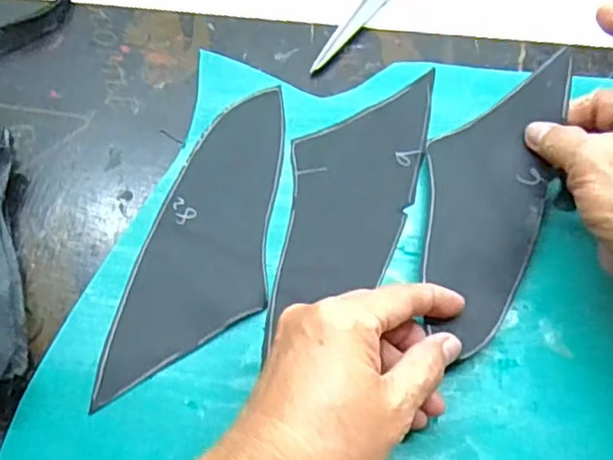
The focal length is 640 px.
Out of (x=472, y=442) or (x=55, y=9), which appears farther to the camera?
(x=55, y=9)

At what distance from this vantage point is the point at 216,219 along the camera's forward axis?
0.358 m

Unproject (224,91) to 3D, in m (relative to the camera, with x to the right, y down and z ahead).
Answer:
(-0.051, -0.085, 0.393)

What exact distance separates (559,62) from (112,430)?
31.4cm

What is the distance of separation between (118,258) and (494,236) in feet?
0.671

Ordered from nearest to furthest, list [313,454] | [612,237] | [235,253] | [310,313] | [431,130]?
[313,454], [310,313], [612,237], [235,253], [431,130]

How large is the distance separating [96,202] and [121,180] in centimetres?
1.9

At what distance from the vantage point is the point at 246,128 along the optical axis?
383mm

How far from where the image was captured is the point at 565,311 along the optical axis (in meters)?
0.353

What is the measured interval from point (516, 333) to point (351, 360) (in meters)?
0.122

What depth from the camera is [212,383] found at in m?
0.321

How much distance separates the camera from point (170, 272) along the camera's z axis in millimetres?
341

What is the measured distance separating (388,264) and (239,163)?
104mm

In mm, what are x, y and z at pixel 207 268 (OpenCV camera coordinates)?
(-53, 21, 345)

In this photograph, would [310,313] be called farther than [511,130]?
No

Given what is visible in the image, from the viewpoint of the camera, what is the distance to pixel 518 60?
42.8cm

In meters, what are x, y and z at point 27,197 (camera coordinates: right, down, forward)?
(-0.157, -0.018, 0.355)

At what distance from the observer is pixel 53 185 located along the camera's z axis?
361 millimetres

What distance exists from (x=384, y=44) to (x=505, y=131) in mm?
101

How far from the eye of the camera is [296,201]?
368mm

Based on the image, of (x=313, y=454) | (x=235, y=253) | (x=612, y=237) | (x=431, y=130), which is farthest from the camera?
(x=431, y=130)

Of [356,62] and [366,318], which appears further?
[356,62]

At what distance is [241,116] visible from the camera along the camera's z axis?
0.386 m
